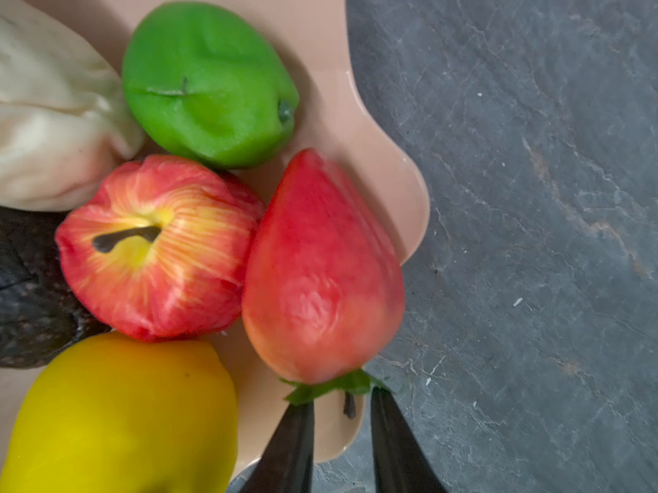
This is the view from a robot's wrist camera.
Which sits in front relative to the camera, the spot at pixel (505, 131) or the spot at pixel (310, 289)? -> spot at pixel (310, 289)
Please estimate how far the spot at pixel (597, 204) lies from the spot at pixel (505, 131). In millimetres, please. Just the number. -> 103
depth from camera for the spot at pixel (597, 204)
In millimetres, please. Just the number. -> 208
